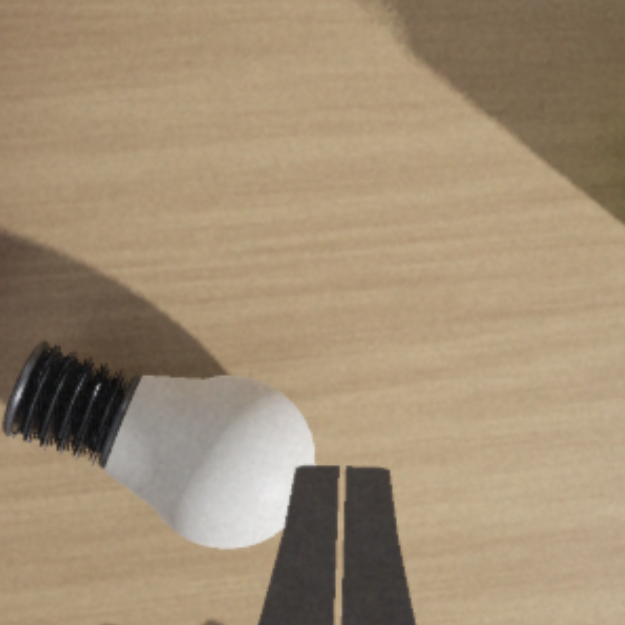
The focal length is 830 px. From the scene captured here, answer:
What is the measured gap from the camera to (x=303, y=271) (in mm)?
151

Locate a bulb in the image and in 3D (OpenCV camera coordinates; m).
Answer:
(170, 441), at (-0.022, 0.020, 0.128)

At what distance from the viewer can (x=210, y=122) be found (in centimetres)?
14.7

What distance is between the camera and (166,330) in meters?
0.151

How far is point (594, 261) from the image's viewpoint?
0.508 ft

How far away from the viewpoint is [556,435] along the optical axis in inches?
6.25

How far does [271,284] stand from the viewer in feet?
0.496

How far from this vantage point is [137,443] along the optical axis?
129 millimetres

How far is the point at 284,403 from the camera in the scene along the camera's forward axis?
136mm
